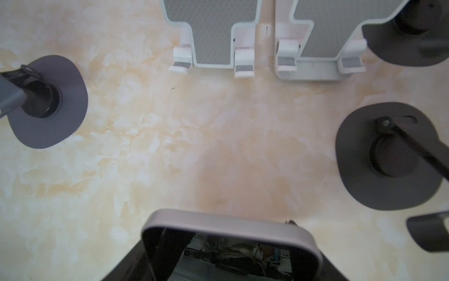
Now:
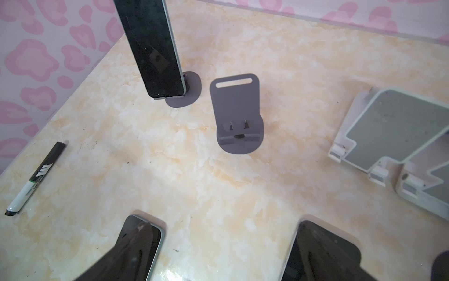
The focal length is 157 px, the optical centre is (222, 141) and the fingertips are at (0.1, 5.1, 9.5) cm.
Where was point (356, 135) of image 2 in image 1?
[182, 10]
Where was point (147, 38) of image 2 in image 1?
out of view
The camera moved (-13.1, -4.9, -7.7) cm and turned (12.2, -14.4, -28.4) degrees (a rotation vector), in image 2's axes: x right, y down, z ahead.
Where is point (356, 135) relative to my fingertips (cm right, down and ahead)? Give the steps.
Match in image 1: (182, 10)
Lens distortion: small
With the camera's turn undone = (182, 10) rotated by (-12.2, 14.4, 28.4) degrees = (274, 63)
Shift in x = 274 − 356 = -82 px
Pixels from centre = 274 − 222 = 52 px
Depth = (focal length × move right − pixels from centre × move ahead) / shift = (157 × (-13.1) − 52 × (-7.7)) / (-82) = (-2056.7 − (-400.4)) / (-82) = -1656.3 / (-82) = 20.2 cm
Right of the camera = (x − centre x) × depth / focal length = (356 − 222) × 20.2 / 157 = 17.2 cm
Down from the camera = (y − centre y) × depth / focal length = (135 − 141) × 20.2 / 157 = -0.8 cm
Offset = (right, down, depth) − fingertips = (17.2, -0.8, 20.2) − (0.1, 5.1, 9.5) = (17.1, -5.9, 10.7) cm
Would closing now pinch that exact spot? no
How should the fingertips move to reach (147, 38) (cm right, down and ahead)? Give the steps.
Match in image 1: out of view, so can't triangulate
Depth by eye ≈ 23.1 cm
Right of the camera ≈ -11.0 cm
Down from the camera ≈ -14.0 cm
Offset = (right, down, depth) − fingertips = (-11.0, -14.0, 23.1) − (0.1, 5.1, 9.5) = (-11.1, -19.1, 13.6) cm
Would closing now pinch that exact spot? no
